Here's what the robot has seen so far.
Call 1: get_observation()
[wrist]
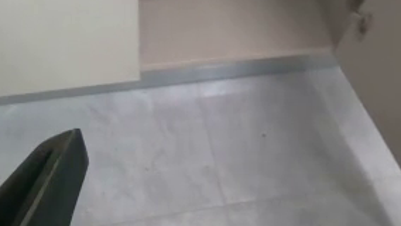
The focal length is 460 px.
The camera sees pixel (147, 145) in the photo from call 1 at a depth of 88 cm.
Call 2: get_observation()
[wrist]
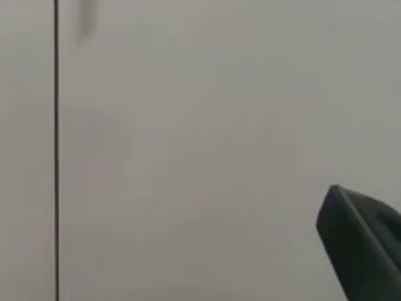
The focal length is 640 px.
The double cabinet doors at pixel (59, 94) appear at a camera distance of 50 cm.
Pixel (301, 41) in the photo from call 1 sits 89 cm from the camera.
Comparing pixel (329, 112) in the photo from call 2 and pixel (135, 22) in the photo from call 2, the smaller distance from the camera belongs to pixel (135, 22) in the photo from call 2.
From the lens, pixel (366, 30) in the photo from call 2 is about 51 cm away.
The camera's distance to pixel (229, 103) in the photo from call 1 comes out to 95 cm.
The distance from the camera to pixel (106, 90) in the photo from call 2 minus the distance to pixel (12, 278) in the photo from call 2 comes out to -11 cm.
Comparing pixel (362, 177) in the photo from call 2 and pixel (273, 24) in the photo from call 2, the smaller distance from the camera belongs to pixel (273, 24) in the photo from call 2.
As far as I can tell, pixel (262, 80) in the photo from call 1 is 98 cm from the camera.
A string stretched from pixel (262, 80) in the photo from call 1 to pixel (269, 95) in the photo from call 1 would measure 4 cm.
